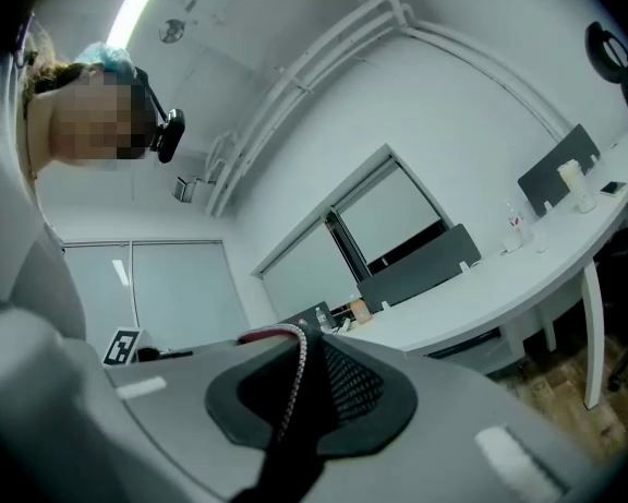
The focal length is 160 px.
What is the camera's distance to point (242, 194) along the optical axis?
2.247 metres

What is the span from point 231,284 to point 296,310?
865 mm

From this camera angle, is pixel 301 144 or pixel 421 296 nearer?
pixel 421 296

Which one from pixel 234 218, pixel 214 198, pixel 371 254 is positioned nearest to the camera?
pixel 371 254

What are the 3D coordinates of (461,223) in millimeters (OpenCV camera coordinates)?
(858, -168, 760)

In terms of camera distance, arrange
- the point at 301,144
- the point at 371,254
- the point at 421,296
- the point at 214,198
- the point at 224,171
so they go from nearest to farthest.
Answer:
1. the point at 421,296
2. the point at 371,254
3. the point at 301,144
4. the point at 224,171
5. the point at 214,198

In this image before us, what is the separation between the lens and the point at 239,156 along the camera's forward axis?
1821 mm

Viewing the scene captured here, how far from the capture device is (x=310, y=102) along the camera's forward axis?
144.4 centimetres

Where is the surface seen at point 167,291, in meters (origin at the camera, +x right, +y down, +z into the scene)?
(-1.523, 0.414, 1.358)

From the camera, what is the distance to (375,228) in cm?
129.6

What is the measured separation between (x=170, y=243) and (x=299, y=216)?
1.579m

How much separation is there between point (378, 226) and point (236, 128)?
221.1 cm

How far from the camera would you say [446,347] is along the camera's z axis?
0.338 metres

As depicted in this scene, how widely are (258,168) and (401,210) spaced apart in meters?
1.798

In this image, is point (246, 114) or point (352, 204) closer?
point (352, 204)

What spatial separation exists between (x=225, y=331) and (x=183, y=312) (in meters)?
0.480

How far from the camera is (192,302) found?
1491 millimetres

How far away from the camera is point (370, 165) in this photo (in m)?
1.182

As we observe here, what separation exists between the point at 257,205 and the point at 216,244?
30.48 inches

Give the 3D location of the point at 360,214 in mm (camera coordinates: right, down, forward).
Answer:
(398, -320, 1372)

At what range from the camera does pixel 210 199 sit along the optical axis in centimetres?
192.0

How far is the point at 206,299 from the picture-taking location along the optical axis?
5.298 feet

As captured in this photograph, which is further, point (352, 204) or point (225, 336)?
point (225, 336)
